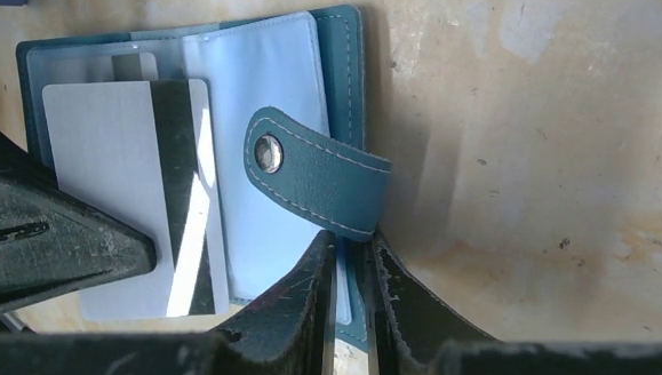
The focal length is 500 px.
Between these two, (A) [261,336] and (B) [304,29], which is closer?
(A) [261,336]

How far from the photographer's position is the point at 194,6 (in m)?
0.17

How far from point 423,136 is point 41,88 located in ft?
0.50

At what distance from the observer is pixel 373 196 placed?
124 millimetres

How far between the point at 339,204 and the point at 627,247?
0.07m

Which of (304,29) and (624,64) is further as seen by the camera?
(304,29)

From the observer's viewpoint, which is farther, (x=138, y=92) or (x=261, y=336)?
(x=138, y=92)

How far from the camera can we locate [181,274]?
0.19 m

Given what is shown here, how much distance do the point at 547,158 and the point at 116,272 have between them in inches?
5.72

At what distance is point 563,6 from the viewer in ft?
0.35

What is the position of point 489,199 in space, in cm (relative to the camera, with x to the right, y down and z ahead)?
(4.2, 0.3, 12.7)

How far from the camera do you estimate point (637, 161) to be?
0.10 meters

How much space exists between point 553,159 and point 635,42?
0.03 meters

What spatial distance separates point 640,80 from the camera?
101 millimetres

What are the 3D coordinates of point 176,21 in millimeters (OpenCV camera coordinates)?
(-56, -60, 180)

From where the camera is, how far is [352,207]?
0.407 feet

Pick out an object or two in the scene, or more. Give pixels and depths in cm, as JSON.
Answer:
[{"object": "pale silvery credit card", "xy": [110, 178], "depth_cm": 17.9}, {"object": "clasp strap", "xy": [320, 173], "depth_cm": 12.2}]

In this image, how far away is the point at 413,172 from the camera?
0.455 feet
